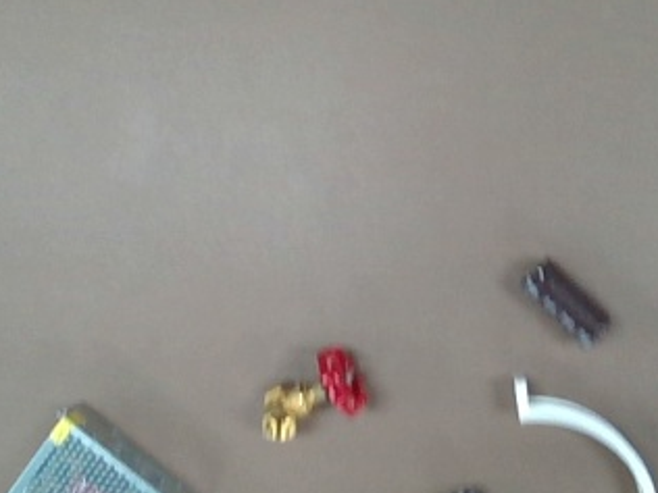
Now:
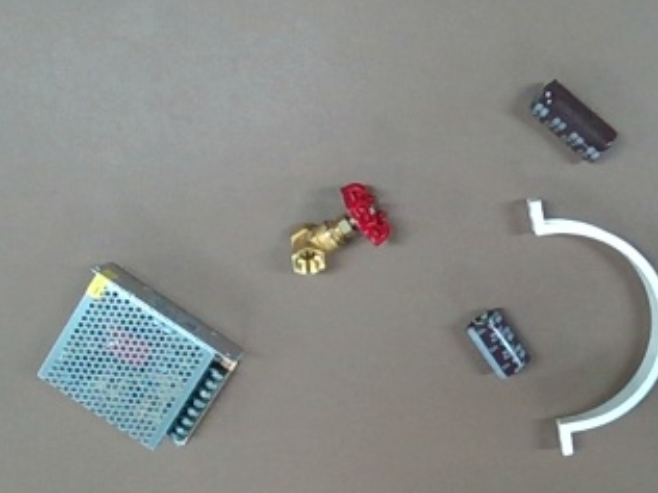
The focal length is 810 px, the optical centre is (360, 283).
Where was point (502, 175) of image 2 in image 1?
[489, 349]
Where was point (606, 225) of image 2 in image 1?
[596, 412]
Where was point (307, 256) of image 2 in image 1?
[278, 418]
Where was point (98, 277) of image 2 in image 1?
[64, 422]
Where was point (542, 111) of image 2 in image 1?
[533, 287]
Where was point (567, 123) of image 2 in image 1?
[558, 302]
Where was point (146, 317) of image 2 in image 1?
[109, 466]
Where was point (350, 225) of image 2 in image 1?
[326, 390]
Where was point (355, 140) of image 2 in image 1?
[338, 300]
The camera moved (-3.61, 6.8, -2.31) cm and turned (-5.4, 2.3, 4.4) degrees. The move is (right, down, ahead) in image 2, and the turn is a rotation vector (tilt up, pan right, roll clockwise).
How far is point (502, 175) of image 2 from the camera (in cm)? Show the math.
In image 1: (489, 349)
Lens distortion: small
With the camera's turn undone = (489, 349) rotated by (5.4, -2.3, -4.4) degrees = (457, 264)
Parallax in y = 264 - 175 = 89 px
Pixels from centre = 264 - 283 = -19 px
Depth = (focal length * move down - pixels from centre * move ahead) / parallax = (810 * 6.8 - (-19) * (-2.31)) / 89 = (5508 - 43.89) / 89 = 5464.11 / 89 = 61.4 cm
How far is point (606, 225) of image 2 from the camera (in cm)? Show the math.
In image 1: (596, 412)
Lens distortion: small
With the camera's turn undone = (596, 412) rotated by (5.4, -2.3, -4.4) degrees = (565, 317)
Parallax in y = 317 - 225 = 92 px
Pixels from centre = 317 - 283 = 34 px
Depth = (focal length * move down - pixels from centre * move ahead) / parallax = (810 * 6.8 - 34 * (-2.31)) / 92 = (5508 - (-78.54)) / 92 = 5586.54 / 92 = 60.7 cm
